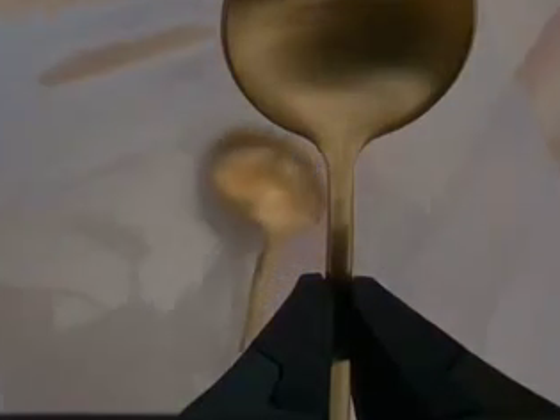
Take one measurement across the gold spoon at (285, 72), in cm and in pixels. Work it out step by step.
Real size ≈ 3.0 cm
Endpoints: (222, 42), (400, 127)
Size in pixels = √((400 - 222)² + (127 - 42)²) = 197 px
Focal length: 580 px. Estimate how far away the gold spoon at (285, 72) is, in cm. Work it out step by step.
Depth = focal length × real size / size in pixels = 580 × 3.0 / 197 = 8.8 cm
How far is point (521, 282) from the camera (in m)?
0.245
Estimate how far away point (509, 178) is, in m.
0.252
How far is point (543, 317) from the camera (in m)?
0.249
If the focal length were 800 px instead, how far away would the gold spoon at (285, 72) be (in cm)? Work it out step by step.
Depth = focal length × real size / size in pixels = 800 × 3.0 / 197 = 12.2 cm
